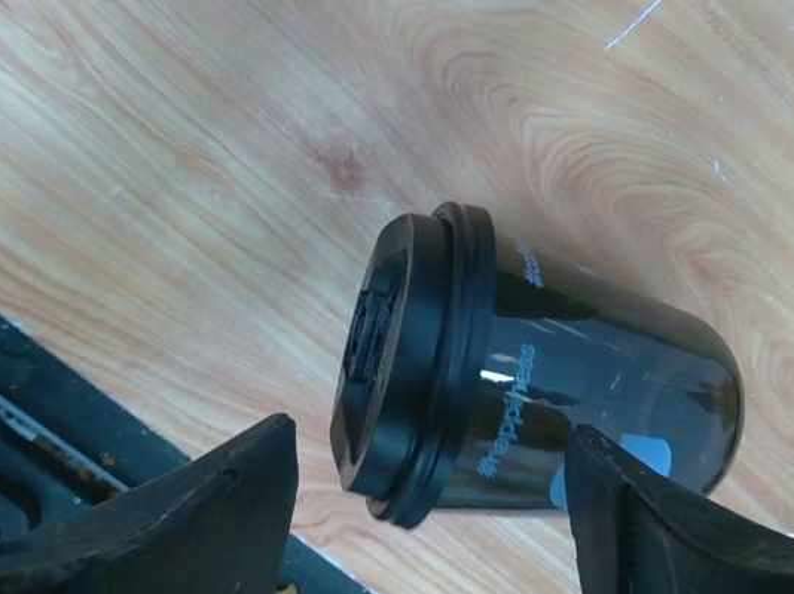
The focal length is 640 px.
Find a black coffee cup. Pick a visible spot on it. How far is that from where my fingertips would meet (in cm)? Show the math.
Where the fingertips would meet: at (428, 430), depth: about 14.9 cm
Black coffee cup: at (506, 349), depth: about 14.6 cm
Ahead = object depth - fingertip depth = 14.6 - 14.9 = -0.3 cm
Right of the fingertips: about 1.8 cm
Down from the fingertips: about -1.9 cm
Distance = sqrt(ahead^2 + right^2 + down^2) = sqrt((-0.3)^2 + 1.8^2 + (-1.9)^2) = 2.6 cm
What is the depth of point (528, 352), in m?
0.148
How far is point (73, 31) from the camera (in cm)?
19.9
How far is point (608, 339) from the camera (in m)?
0.160
